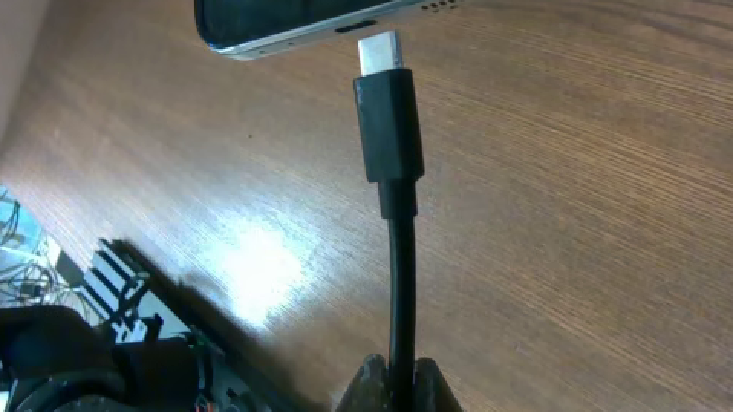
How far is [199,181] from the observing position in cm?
48.4

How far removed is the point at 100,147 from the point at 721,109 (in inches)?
23.84

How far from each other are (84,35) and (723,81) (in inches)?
27.51

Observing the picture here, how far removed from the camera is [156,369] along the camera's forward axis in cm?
37.1

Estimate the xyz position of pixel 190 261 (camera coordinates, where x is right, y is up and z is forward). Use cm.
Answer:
(-16.2, -5.1, 47.7)

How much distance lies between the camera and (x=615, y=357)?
261mm

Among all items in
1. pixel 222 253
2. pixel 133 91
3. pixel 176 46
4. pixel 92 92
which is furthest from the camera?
pixel 92 92

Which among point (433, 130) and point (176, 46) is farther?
point (176, 46)

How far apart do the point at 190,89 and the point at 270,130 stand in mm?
129

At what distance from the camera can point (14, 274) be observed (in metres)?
2.424

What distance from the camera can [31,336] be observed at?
318mm

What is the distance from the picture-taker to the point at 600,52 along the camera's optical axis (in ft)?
0.934

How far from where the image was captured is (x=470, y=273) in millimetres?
315

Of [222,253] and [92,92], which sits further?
[92,92]

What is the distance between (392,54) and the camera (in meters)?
0.088

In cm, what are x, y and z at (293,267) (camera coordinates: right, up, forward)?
(-5.7, -4.9, 40.3)

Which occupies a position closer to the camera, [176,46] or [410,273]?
[410,273]

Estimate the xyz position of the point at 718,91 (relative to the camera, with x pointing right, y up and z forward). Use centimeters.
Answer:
(18.7, 6.1, 24.7)

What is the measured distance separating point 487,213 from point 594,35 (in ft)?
0.414

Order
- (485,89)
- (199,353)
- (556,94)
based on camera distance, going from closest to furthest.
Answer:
1. (556,94)
2. (485,89)
3. (199,353)

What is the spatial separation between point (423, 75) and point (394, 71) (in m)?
0.279

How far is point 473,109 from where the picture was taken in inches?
12.93

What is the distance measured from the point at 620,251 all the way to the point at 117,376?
0.321m
